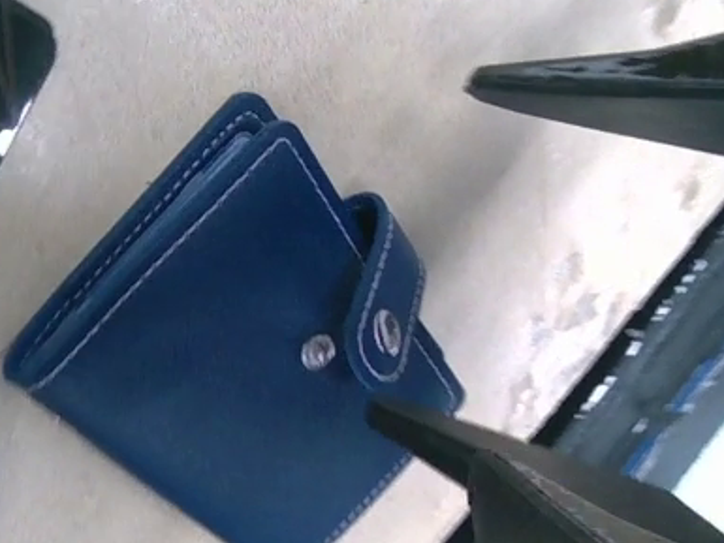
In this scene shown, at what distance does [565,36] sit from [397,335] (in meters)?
0.108

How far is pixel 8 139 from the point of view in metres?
0.130

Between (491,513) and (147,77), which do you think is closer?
(491,513)

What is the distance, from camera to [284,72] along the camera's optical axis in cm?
18.0

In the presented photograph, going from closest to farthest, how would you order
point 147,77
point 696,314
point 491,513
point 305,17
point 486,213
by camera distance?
point 491,513, point 147,77, point 305,17, point 486,213, point 696,314

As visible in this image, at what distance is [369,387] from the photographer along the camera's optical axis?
7.53 inches

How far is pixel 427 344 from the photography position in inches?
8.58

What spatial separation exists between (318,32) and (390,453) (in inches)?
4.31

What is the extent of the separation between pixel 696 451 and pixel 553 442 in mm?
121

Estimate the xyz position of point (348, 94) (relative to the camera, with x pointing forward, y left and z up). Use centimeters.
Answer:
(19.4, 0.4, 4.1)

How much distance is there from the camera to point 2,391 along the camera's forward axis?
0.510ft

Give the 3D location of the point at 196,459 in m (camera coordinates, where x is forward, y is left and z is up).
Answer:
(0.180, 0.038, -0.043)

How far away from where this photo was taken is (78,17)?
0.475 feet

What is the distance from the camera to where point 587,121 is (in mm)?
186

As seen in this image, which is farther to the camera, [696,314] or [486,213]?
[696,314]

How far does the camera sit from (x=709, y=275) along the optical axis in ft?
1.170

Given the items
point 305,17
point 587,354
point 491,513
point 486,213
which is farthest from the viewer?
point 587,354

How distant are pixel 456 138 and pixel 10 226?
0.123 meters

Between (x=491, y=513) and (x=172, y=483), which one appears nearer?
(x=491, y=513)

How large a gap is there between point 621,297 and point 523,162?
0.096m

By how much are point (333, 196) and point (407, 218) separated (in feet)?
0.146

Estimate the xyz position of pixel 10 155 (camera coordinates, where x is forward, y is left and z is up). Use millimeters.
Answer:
(143, 64, 21)

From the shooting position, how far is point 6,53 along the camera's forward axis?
0.127m
